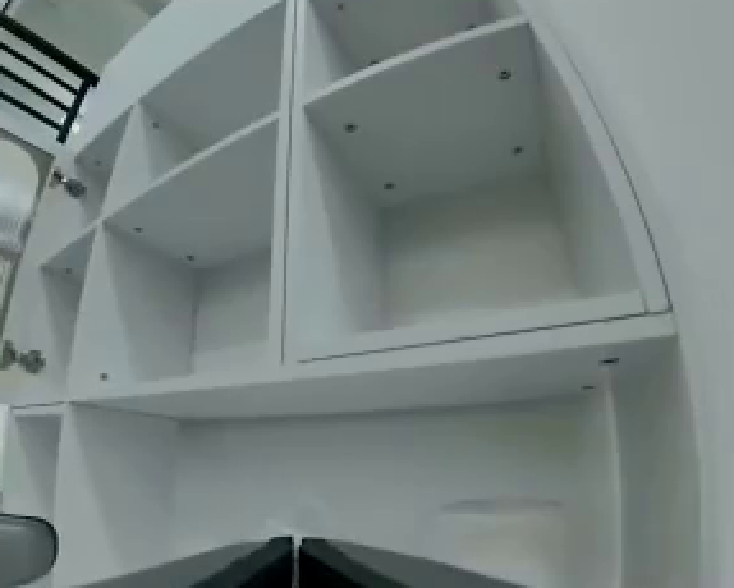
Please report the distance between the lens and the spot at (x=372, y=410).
approximately 523 millimetres
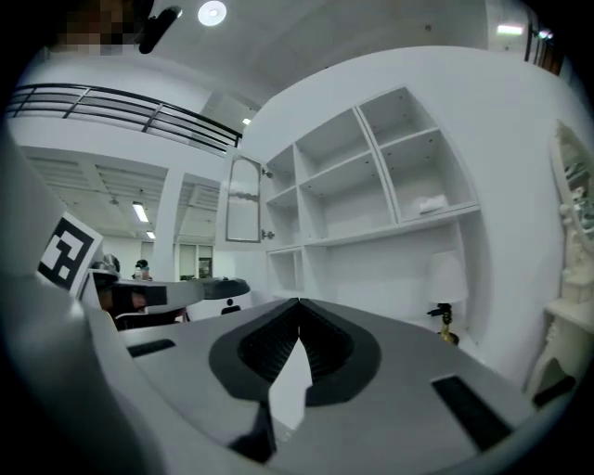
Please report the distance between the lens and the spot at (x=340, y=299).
approximately 765 millimetres
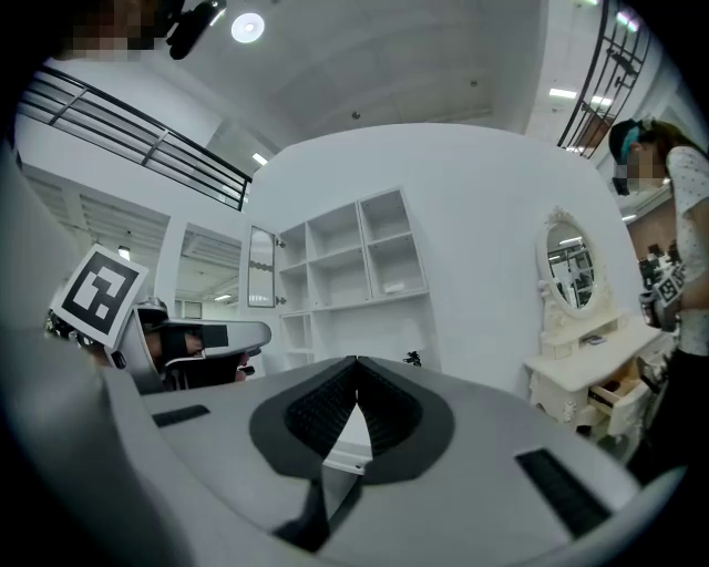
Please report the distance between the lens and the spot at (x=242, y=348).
approximately 123 millimetres
